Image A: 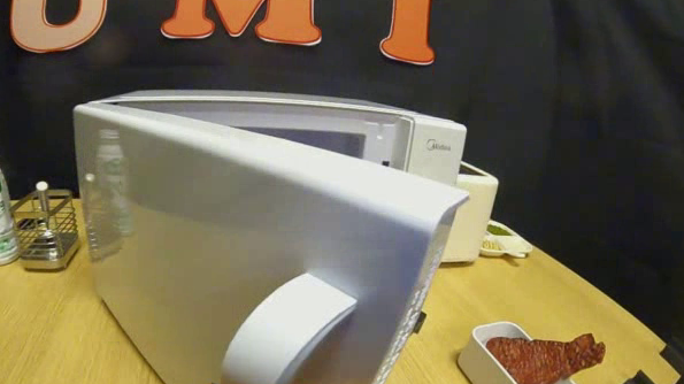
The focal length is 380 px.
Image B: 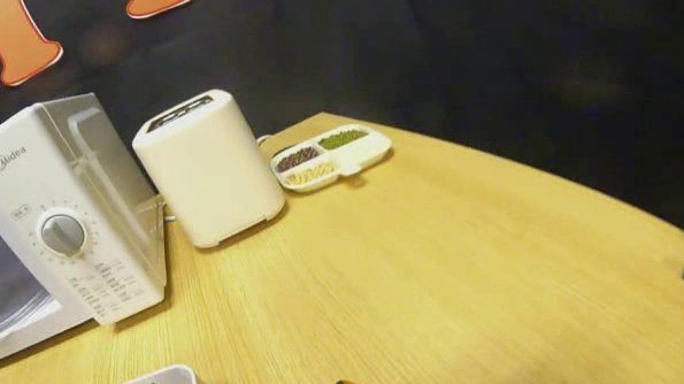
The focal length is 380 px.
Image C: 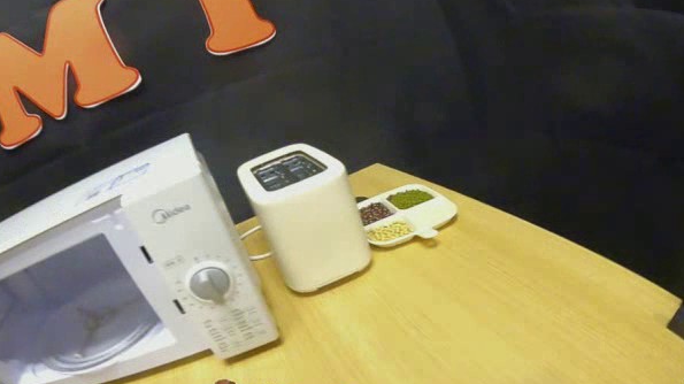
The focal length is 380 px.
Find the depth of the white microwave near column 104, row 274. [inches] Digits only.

20

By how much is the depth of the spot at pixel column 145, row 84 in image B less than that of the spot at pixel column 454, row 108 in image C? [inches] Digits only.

11

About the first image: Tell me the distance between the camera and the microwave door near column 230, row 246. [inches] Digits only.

6

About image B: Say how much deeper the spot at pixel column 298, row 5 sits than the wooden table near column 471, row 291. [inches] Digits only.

19

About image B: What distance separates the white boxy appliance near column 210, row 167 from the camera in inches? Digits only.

13

